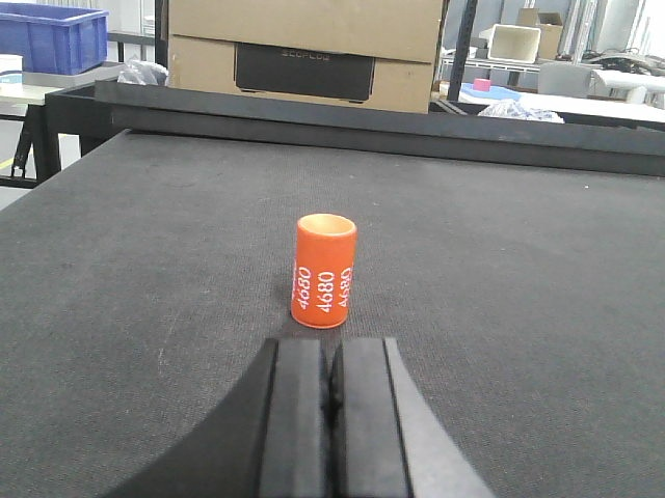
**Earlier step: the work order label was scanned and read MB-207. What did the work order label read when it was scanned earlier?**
The work order label read MB-207.

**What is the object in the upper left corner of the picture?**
A blue plastic bin

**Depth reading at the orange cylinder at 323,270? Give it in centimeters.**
About 37.6 centimeters

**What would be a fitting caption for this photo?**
Gripper approaching an orange cylinder

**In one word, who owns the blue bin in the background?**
Unknown

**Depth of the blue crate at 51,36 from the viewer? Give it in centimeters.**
About 131.4 centimeters

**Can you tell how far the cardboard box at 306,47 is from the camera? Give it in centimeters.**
About 86.9 centimeters

